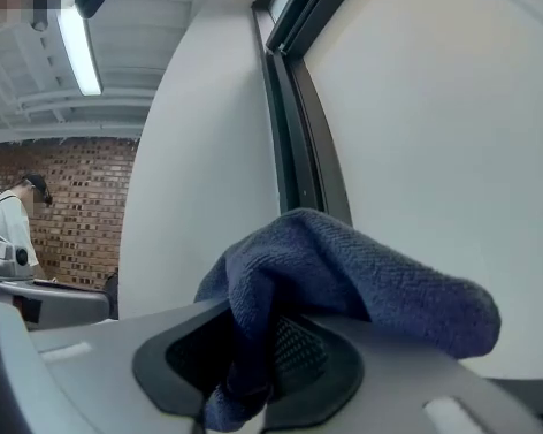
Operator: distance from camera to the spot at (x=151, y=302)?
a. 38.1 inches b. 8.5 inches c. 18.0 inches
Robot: b
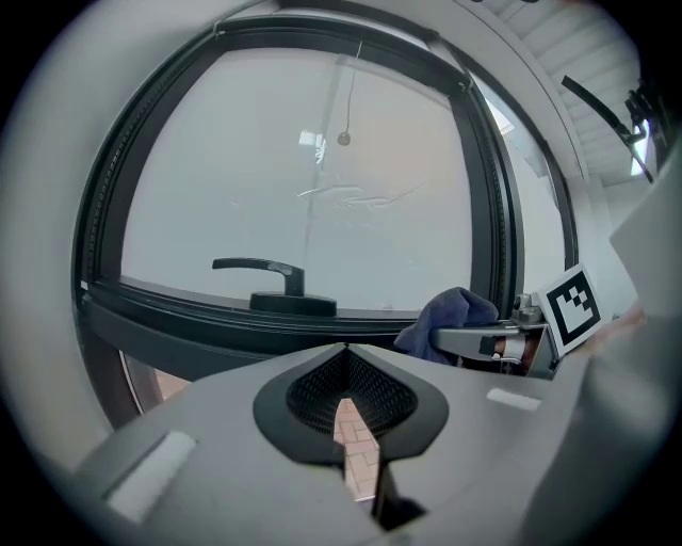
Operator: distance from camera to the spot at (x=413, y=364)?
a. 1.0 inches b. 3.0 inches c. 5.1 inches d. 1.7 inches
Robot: b
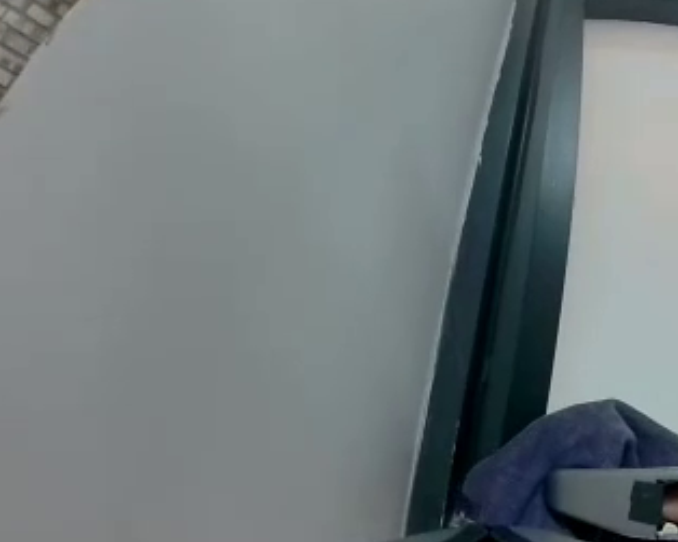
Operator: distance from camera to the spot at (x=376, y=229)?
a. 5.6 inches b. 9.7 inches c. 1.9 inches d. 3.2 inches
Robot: b
